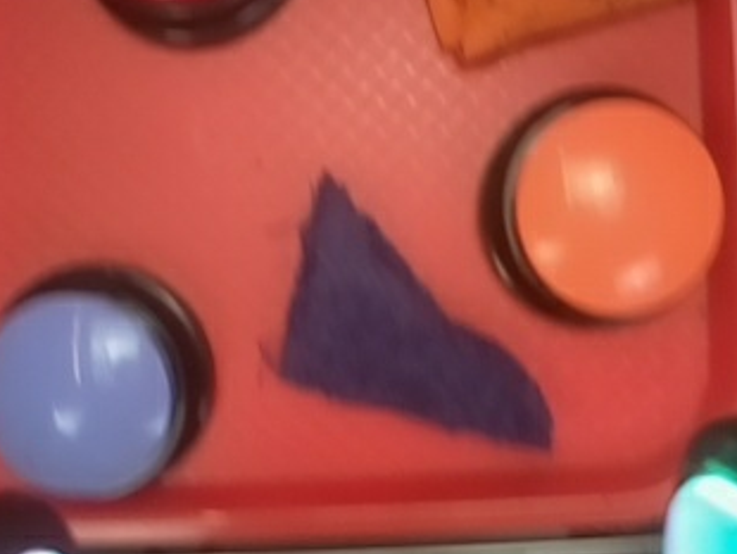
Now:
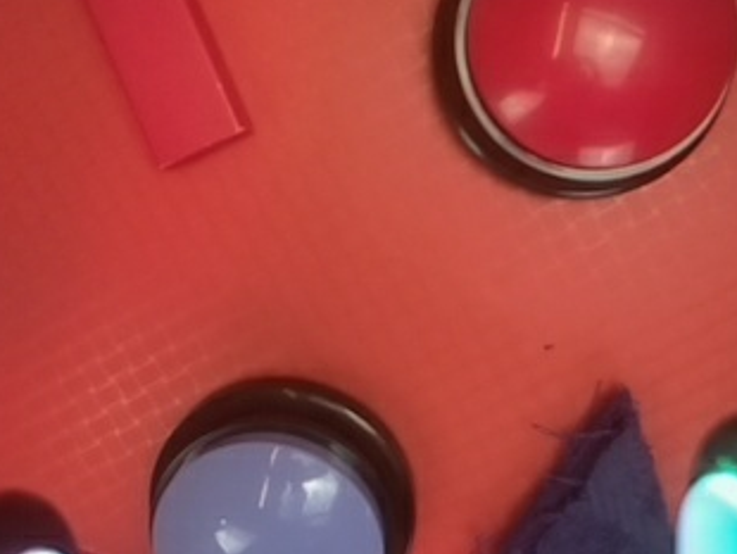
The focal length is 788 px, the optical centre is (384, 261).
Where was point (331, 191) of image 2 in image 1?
[50, 104]
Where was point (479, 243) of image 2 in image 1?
[175, 102]
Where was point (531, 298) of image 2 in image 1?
[230, 130]
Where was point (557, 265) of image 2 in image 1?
[241, 97]
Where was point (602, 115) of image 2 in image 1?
out of view
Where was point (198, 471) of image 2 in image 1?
out of view
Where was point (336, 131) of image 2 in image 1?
[39, 58]
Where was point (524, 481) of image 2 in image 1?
[283, 282]
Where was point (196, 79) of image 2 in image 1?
out of view
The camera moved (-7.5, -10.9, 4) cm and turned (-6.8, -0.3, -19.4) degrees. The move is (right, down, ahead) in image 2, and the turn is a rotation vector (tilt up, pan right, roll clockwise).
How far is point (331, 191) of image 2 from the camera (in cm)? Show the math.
In image 1: (50, 104)
Lens distortion: small
Without the rotation = (50, 104) rotated by (6.8, 0.3, 19.4) degrees = (131, -101)
Shift in y = -101 − 191 = -292 px
Pixels from centre = -101 − 261 = -362 px
Depth = (focal length × move down − pixels from centre × move ahead) / shift = (788 × (-10.9) − (-362) × 4) / (-292) = (-8589.2 − (-1448)) / (-292) = -7141.2 / (-292) = 24.5 cm
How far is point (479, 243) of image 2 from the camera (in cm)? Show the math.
In image 1: (175, 102)
Lens distortion: small
Without the rotation = (175, 102) rotated by (6.8, 0.3, 19.4) degrees = (255, -59)
Shift in y = -59 − 243 = -302 px
Pixels from centre = -59 − 261 = -320 px
Depth = (focal length × move down − pixels from centre × move ahead) / shift = (788 × (-10.9) − (-320) × 4) / (-302) = (-8589.2 − (-1280)) / (-302) = -7309.2 / (-302) = 24.2 cm
